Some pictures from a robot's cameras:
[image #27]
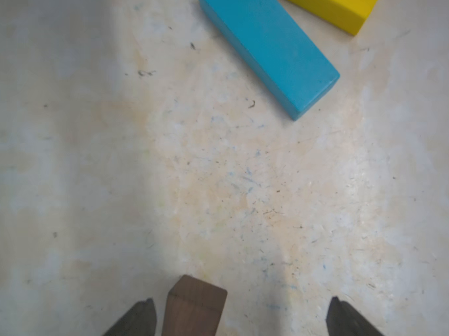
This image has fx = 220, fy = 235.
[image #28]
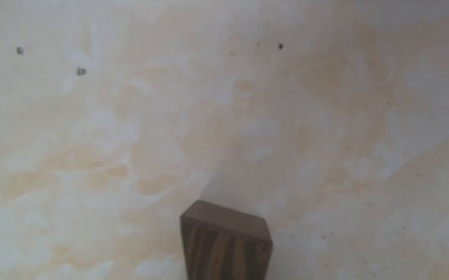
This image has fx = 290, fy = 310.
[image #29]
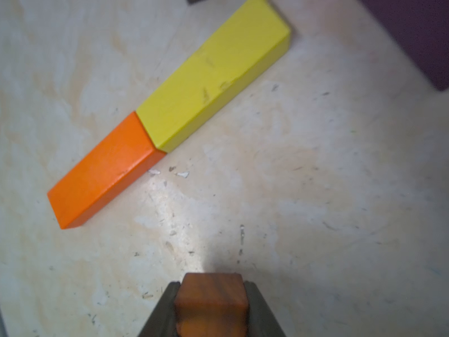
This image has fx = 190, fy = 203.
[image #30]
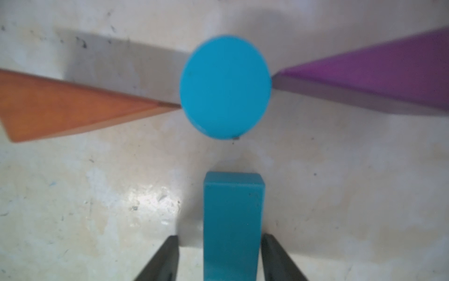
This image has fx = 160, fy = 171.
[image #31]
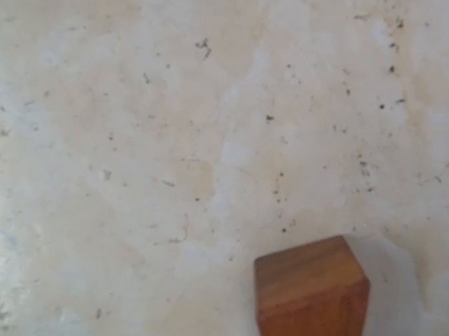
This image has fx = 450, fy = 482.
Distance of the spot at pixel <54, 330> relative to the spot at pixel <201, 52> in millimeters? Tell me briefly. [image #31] ~85 mm
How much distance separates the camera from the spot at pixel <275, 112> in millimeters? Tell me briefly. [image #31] Roughly 123 mm.
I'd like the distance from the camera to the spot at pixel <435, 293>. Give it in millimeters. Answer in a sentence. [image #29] I'd estimate 84 mm.
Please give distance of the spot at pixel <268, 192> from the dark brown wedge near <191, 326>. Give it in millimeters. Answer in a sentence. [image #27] They're about 75 mm apart.
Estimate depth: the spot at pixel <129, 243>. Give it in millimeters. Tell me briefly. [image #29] 124 mm.
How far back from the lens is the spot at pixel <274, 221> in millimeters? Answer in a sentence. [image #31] Its depth is about 129 mm.
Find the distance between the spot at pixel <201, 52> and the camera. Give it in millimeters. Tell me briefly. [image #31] Looks like 121 mm.
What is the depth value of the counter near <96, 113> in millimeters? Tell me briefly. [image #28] Maybe 108 mm.
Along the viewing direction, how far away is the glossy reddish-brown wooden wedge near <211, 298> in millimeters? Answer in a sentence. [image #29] Its depth is about 70 mm.
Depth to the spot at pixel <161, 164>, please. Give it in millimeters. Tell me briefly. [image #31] 128 mm from the camera.
